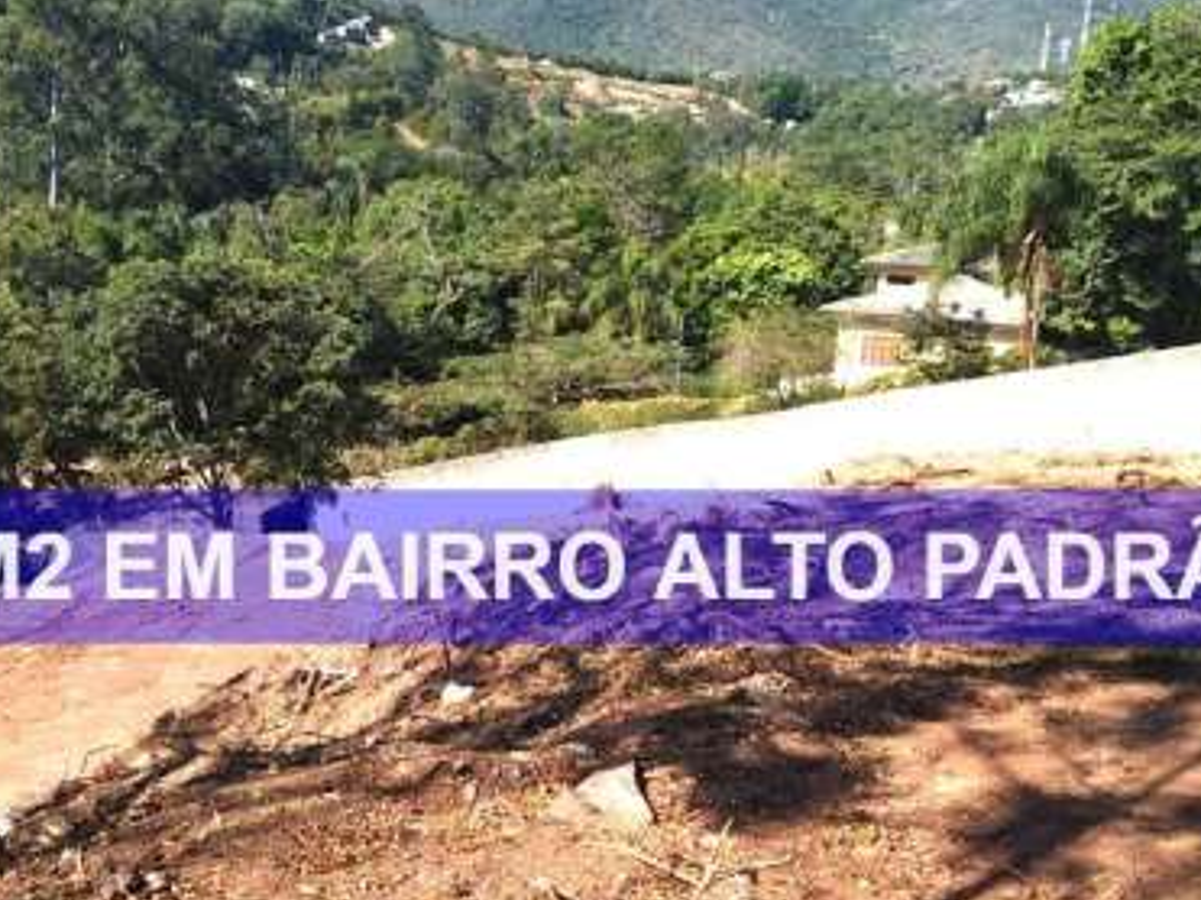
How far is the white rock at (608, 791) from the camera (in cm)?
409.4
